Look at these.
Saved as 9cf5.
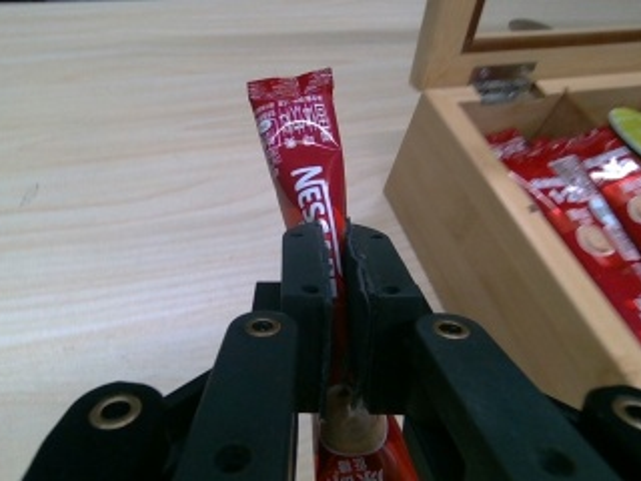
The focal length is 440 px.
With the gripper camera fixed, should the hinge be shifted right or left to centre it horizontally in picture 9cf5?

left

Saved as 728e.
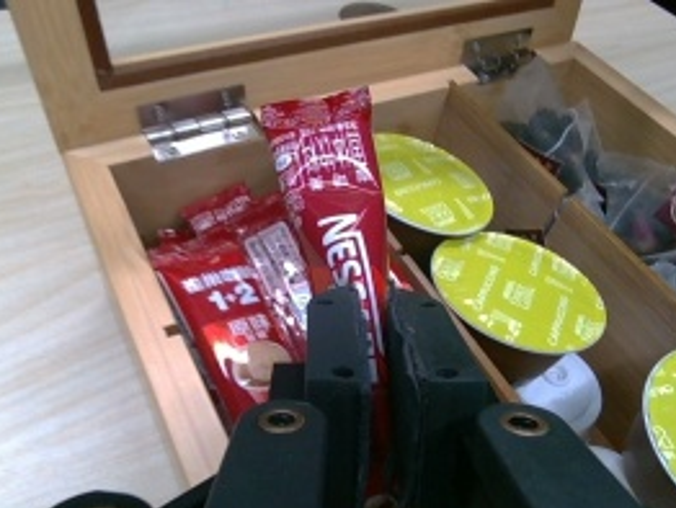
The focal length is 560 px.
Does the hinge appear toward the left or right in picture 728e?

left

